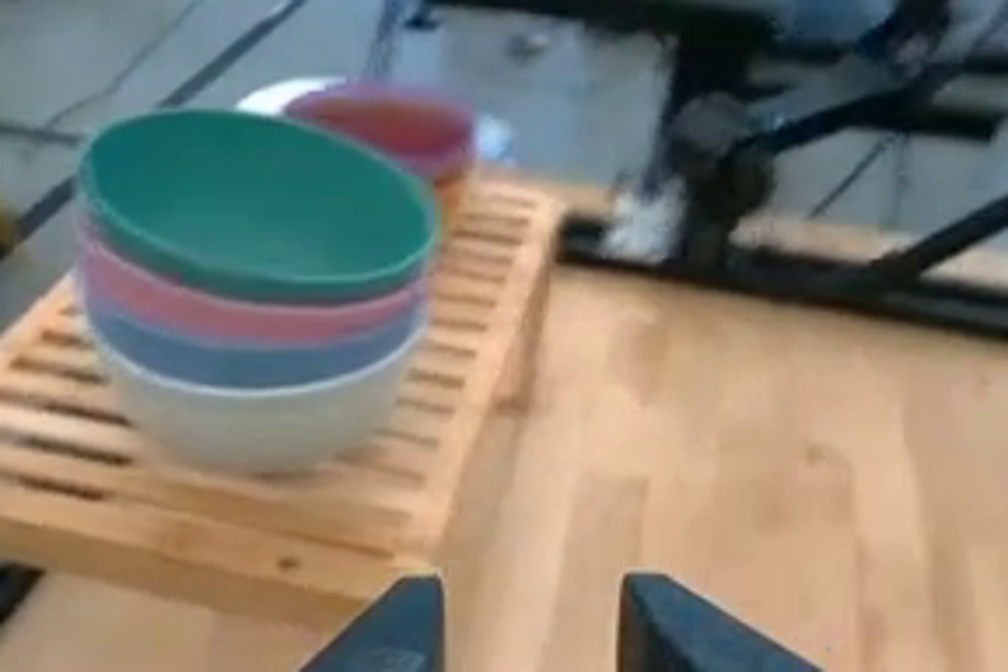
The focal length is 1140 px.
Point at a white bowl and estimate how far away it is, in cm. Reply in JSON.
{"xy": [243, 432], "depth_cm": 45.7}
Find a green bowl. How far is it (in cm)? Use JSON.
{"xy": [250, 204], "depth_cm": 52.2}
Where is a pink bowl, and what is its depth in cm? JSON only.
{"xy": [120, 285], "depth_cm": 43.0}
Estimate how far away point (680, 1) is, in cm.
126.0
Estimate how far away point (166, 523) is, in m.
0.482
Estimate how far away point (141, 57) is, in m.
3.633
